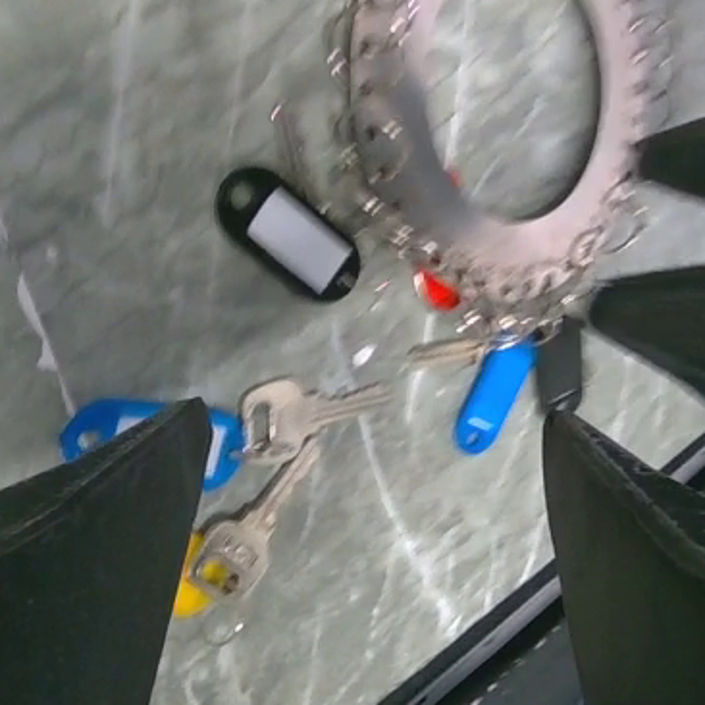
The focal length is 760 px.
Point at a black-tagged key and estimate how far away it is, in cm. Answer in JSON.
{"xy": [264, 214], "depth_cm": 19.8}
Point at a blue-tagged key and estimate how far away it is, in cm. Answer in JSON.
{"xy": [103, 420], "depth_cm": 18.1}
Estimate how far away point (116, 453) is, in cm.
11.0
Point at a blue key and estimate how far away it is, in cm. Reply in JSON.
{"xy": [505, 372], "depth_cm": 27.3}
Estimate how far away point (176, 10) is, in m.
0.174
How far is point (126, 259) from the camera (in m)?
0.180
